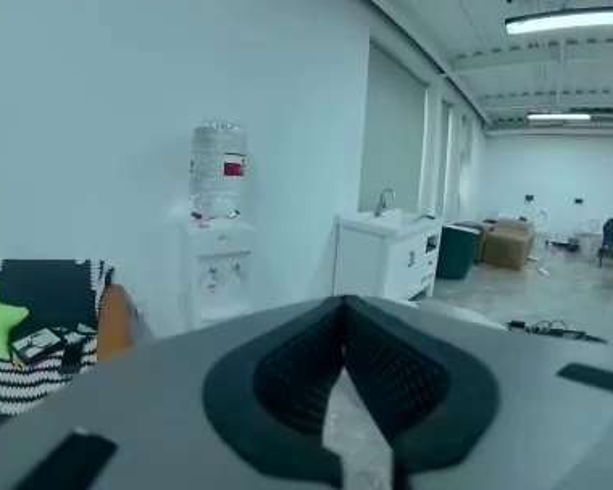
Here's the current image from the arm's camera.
Operator: Of the two, point 513,294 and point 270,24, which is closest to the camera?
Options: point 513,294 | point 270,24
Robot: point 270,24
Operator: Of the two, point 420,244 and point 365,191, which is closest to the camera?
Options: point 420,244 | point 365,191
Robot: point 420,244
Operator: Of the two, point 450,160 and point 400,182, which is closest to the camera?
Options: point 450,160 | point 400,182
Robot: point 400,182
Operator: Can you estimate how far point 513,294 is from point 450,160?
Options: 2.3 meters | 1.6 meters | 3.5 meters | 5.2 meters
Robot: 2.3 meters
